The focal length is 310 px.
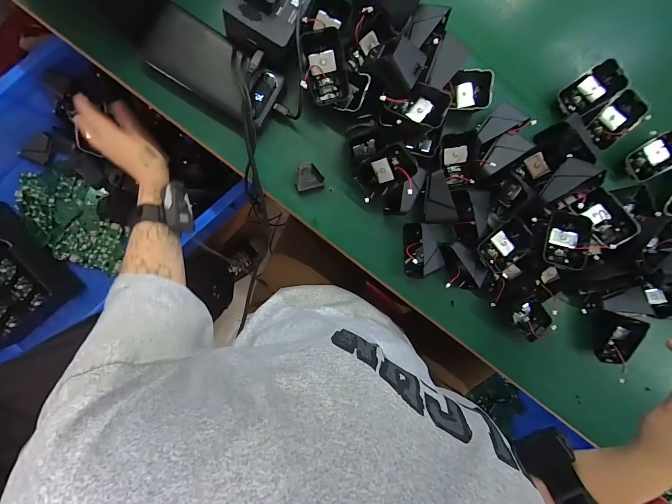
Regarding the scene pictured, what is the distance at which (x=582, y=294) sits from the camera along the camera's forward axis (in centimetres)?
42.0

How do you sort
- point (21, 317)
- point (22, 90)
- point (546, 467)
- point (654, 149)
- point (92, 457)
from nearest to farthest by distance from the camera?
point (92, 457) < point (546, 467) < point (654, 149) < point (22, 90) < point (21, 317)

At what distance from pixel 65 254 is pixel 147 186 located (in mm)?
359

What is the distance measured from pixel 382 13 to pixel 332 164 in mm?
169

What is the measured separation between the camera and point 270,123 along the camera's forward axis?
38.0 centimetres

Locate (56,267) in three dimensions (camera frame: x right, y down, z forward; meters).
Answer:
(-0.588, 0.033, 0.647)

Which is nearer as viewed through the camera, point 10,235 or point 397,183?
point 397,183

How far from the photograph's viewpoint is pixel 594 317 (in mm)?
414

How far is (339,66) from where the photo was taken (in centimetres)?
34.3

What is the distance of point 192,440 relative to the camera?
6.60 inches

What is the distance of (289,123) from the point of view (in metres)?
0.382

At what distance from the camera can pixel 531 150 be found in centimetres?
37.0

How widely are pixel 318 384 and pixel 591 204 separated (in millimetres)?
397

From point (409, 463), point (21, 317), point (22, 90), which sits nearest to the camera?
point (409, 463)

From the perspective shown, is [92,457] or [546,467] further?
[546,467]

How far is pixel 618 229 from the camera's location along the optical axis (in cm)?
36.9

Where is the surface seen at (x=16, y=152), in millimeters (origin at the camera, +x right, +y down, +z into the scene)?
(-635, -197, 610)

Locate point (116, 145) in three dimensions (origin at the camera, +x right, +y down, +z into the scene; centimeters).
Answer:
(-33.4, -16.2, 46.7)

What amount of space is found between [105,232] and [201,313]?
0.459 metres

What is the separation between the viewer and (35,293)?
0.630 meters

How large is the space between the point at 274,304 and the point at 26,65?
0.591 metres

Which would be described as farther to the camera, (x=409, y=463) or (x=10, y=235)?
(x=10, y=235)

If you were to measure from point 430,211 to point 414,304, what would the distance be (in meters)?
0.128
